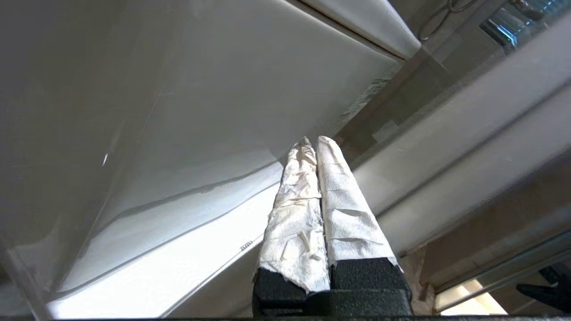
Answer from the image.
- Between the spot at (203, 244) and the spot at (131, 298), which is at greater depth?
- The spot at (203, 244)
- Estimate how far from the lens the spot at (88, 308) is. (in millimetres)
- 248 millimetres
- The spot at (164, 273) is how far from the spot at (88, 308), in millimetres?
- 67 millimetres
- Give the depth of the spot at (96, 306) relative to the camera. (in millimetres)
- 250 millimetres
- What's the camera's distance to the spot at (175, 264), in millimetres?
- 306 millimetres
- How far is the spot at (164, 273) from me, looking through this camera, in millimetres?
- 295 millimetres
